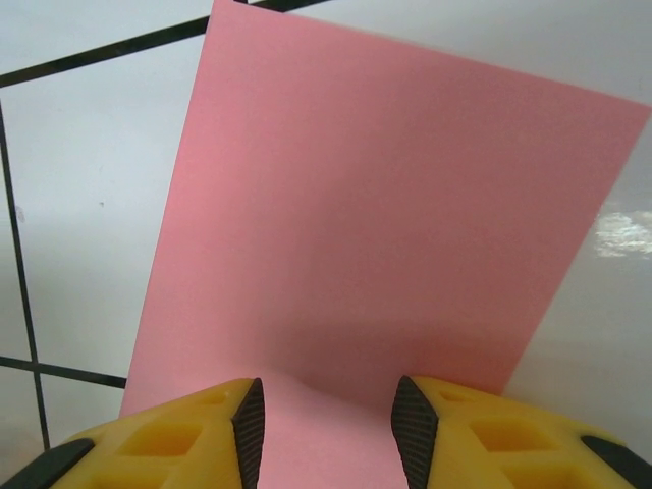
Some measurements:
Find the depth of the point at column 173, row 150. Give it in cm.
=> 10.9 centimeters
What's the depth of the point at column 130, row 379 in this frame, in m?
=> 0.127 meters
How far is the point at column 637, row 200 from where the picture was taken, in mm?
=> 70 millimeters
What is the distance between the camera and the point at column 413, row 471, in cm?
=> 8.6 centimeters
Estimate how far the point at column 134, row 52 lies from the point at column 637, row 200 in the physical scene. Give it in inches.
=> 4.8 inches
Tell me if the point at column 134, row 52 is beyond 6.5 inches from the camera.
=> nope
